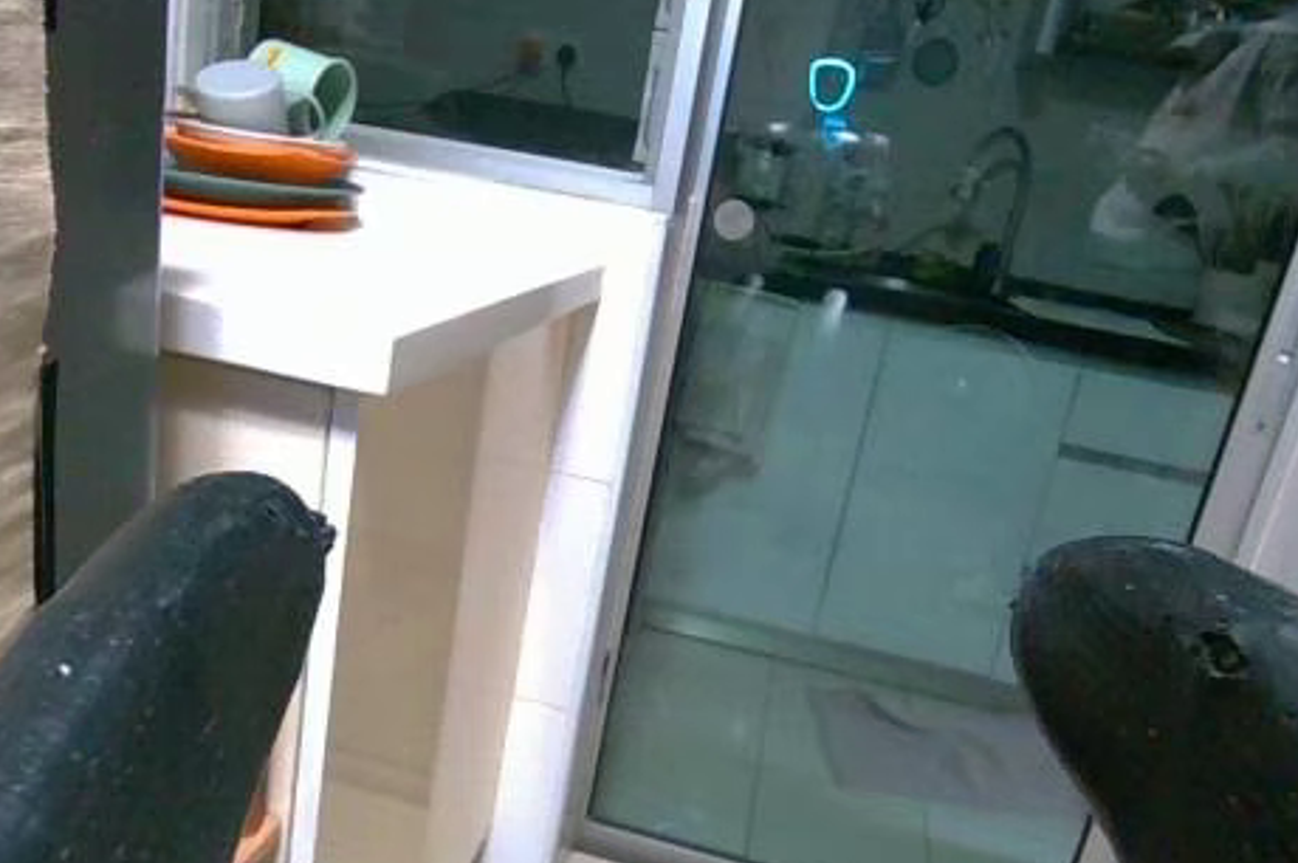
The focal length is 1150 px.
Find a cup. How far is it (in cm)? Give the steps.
Location: (317, 80)
Edges: (289, 123), (312, 50)
Size in pixels = sqrt((312 - 289)^2 + (123 - 50)^2) = 77 px
Actual size ≈ 6.8 cm
Distance = focal length * actual size / size in pixels = 1150 * 6.8 / 77 = 101.6 cm
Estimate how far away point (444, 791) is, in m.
1.030
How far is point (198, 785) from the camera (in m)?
0.076
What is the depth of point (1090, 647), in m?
0.089
